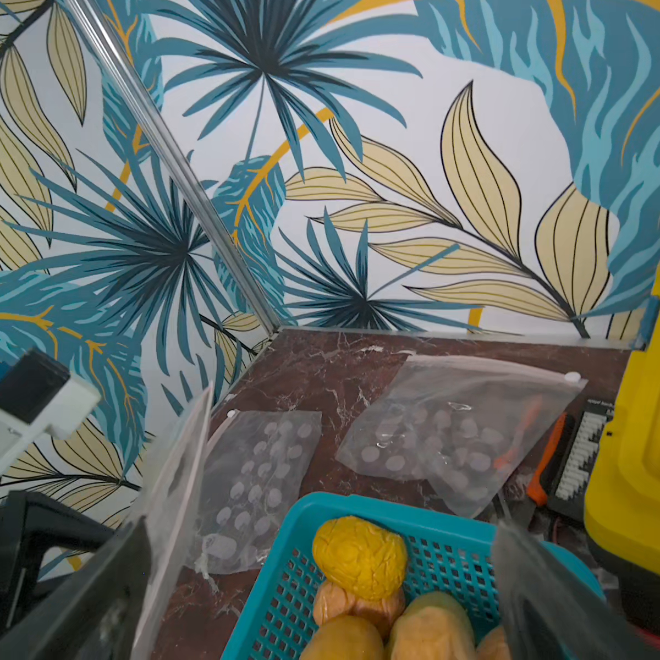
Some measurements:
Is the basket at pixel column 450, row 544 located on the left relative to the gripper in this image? No
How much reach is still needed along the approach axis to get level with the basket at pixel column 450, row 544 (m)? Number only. 0.139
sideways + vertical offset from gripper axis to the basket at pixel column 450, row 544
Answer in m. right: 0.109, down: 0.203
